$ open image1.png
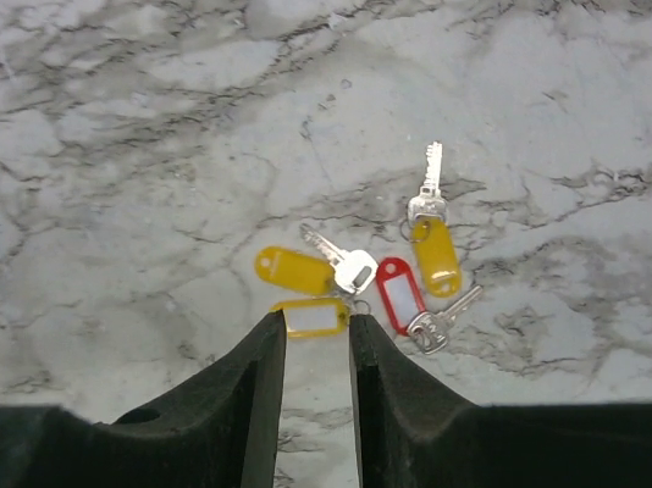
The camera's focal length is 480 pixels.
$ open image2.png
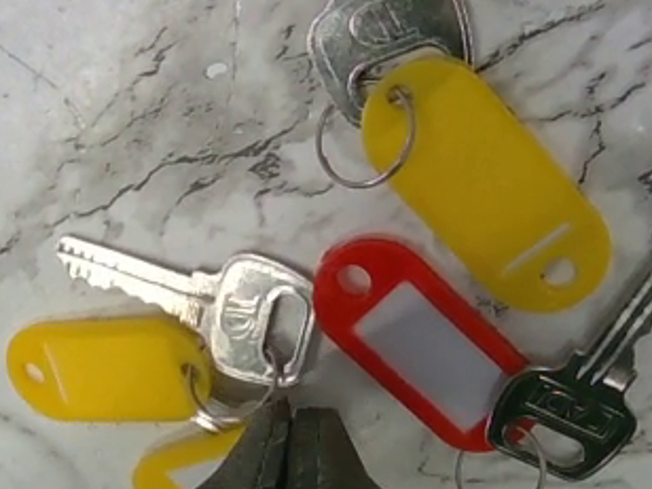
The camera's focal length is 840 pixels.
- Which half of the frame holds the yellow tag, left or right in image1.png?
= right
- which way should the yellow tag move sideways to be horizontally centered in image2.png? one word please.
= left
